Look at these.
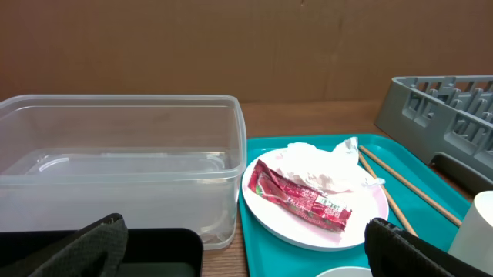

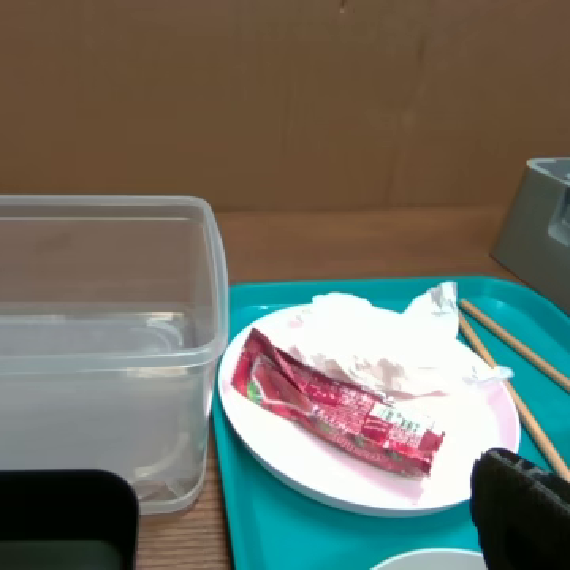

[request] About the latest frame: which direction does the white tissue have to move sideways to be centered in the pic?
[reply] left
